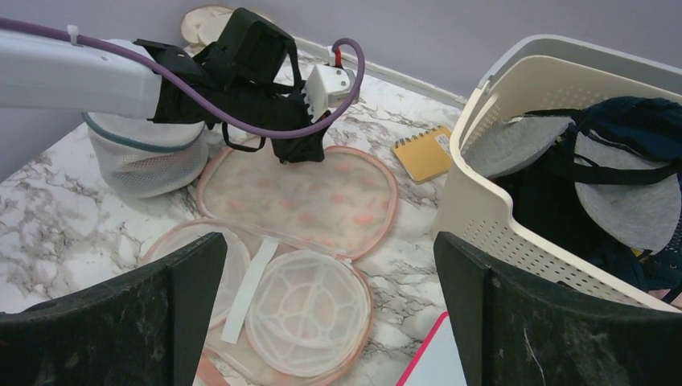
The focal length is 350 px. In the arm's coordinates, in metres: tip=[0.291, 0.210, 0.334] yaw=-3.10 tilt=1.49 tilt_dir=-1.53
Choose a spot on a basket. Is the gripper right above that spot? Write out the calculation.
Basket: at (557, 72)
Going straight down, the gripper lands at: (346, 365)
Offset right in the picture ≈ 0.279 m
Offset up in the picture ≈ 0.304 m
Picture right, in the arm's axes = (cos(yaw), sin(yaw)) = (cos(-3.10), sin(-3.10)) = (-0.999, -0.042)
Picture up, in the arm's axes = (-sin(yaw), cos(yaw)) = (0.042, -0.999)
Move = offset right × picture right + offset up × picture up = 0.279 × (-0.999, -0.042) + 0.304 × (0.042, -0.999) = (-0.266, -0.315) m
New position = tip + move = (0.291, 0.210) + (-0.266, -0.315) = (0.025, -0.105) m
Length of the move = √((-0.266)² + (-0.315)²) = 0.412 m
Lined up (within 0.02 m)? 0.412 ≥ 0.02, so no
